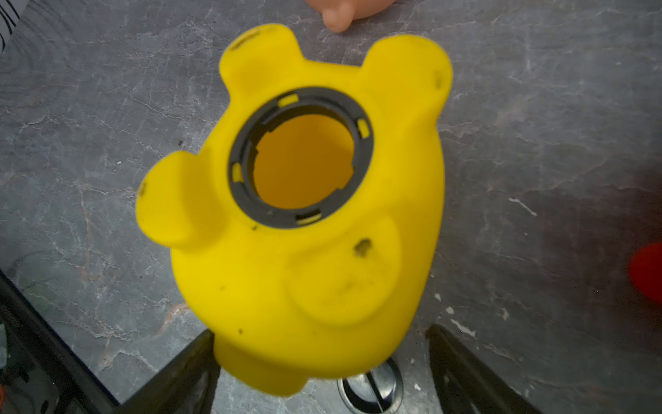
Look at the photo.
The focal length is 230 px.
How far laterally do the gripper fingers have to travel to be aligned with the pale pink piggy bank in meters? right by 0.008
Up or down, going by the wrist camera, to point the end effector at the pale pink piggy bank? up
How far must I push the gripper forward so the fingertips line up with the pale pink piggy bank in meters? Leave out the unit. 0.119
